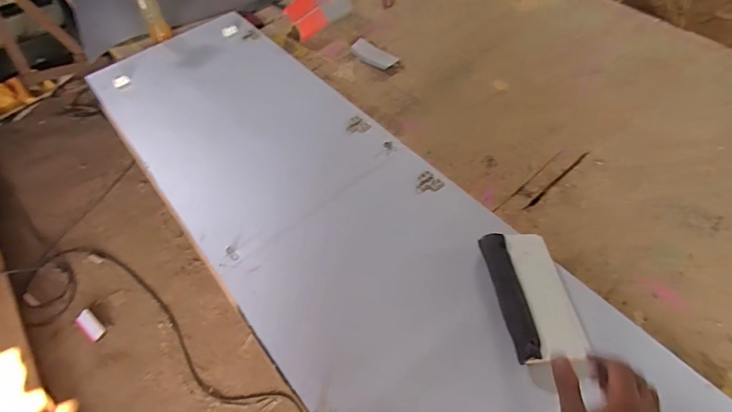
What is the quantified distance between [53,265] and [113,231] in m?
0.397

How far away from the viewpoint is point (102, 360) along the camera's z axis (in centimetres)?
156.0

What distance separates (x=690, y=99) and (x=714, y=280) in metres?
0.480

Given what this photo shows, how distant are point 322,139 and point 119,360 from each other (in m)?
1.298

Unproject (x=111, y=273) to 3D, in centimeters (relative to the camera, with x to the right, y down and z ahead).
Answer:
(-112.5, 29.7, 176.4)

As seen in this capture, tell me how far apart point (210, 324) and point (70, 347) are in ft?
1.851

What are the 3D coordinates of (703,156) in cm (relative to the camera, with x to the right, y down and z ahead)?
(72.4, -10.7, 85.5)

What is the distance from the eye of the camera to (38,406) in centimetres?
143.7

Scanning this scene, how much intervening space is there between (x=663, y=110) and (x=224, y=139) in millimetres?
1023

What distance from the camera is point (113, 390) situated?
148.3 centimetres

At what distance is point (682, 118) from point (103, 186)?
2.443 meters

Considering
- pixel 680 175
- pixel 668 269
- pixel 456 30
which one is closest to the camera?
pixel 668 269

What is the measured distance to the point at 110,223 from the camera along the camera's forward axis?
186.1cm

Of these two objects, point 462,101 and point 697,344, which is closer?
point 697,344

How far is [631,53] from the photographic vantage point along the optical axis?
1.068 m

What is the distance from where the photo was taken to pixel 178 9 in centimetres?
162.3

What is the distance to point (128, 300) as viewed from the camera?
169.9cm

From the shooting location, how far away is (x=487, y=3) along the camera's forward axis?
1.265 m

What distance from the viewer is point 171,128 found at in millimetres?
999

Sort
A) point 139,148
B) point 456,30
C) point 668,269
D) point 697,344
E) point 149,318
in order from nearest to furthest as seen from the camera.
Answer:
point 697,344, point 668,269, point 139,148, point 456,30, point 149,318

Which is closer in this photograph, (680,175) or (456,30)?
(680,175)

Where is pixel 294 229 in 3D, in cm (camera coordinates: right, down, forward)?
(-14.6, 4.8, 81.8)

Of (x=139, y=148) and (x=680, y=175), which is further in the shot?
(x=139, y=148)
